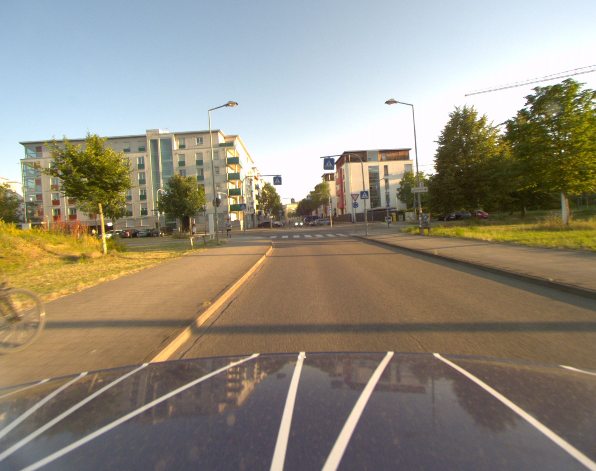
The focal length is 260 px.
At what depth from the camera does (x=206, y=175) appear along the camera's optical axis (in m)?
47.1

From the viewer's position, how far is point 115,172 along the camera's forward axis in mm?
11088

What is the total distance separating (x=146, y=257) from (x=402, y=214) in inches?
1661

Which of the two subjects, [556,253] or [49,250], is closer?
[556,253]

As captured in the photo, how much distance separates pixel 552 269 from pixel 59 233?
807 inches

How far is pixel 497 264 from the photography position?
734 centimetres

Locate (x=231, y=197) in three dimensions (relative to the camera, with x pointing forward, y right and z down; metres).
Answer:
(47.76, -12.11, -7.03)

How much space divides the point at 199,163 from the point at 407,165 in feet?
136

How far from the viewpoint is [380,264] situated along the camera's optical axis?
8.94 m

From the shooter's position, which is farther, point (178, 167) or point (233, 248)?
point (178, 167)

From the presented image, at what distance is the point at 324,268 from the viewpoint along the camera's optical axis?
27.5ft

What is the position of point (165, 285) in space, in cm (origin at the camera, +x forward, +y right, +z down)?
(679, -338, 125)

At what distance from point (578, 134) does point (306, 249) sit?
15467 millimetres

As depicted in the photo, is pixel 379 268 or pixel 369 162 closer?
pixel 379 268

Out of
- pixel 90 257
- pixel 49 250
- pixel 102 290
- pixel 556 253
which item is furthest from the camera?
pixel 49 250

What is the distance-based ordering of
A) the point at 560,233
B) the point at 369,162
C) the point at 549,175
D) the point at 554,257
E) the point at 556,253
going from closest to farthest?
1. the point at 554,257
2. the point at 556,253
3. the point at 560,233
4. the point at 549,175
5. the point at 369,162

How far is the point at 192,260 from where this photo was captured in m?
10.8

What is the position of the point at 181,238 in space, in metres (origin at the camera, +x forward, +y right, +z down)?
(26.28, -11.58, 0.25)

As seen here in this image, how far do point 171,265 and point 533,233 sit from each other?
58.3 feet

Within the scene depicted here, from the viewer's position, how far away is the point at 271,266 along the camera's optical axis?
9351 mm

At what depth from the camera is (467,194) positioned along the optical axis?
22.1m

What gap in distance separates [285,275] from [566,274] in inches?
268

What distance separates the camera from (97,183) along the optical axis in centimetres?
1065
